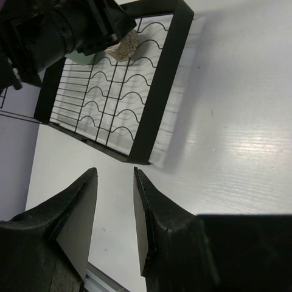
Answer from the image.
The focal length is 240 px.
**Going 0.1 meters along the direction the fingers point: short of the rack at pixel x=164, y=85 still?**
Yes.

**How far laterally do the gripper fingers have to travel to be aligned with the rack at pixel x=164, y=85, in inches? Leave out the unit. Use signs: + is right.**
2.8

